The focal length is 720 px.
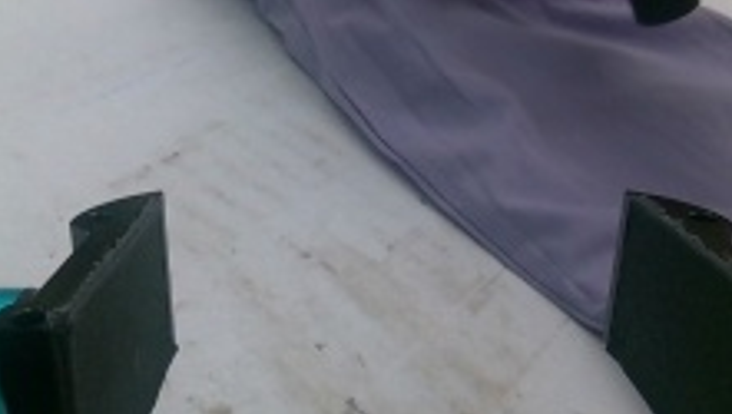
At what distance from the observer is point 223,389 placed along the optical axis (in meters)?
0.165

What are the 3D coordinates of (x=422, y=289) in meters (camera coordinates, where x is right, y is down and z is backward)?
(0.016, 0.023, -0.202)

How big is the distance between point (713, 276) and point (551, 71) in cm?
19.5

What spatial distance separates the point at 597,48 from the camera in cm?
28.5

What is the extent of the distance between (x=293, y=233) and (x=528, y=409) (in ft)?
0.262

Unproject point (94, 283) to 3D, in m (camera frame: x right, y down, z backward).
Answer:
(-0.030, 0.008, -0.077)

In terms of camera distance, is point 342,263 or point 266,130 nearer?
point 342,263

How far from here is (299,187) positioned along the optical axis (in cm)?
22.3

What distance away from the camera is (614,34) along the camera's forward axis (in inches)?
11.82

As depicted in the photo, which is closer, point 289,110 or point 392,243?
point 392,243

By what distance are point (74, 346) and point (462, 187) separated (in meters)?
0.173

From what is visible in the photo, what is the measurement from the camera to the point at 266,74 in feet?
0.873

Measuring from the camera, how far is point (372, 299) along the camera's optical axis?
195 millimetres

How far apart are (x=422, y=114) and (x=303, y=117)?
4.1 centimetres

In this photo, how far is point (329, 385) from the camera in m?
0.172

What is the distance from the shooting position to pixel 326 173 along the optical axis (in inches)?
9.10

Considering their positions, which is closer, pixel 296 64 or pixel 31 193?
pixel 31 193

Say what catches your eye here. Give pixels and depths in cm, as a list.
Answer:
- garment [621, 120]: 26.5 cm
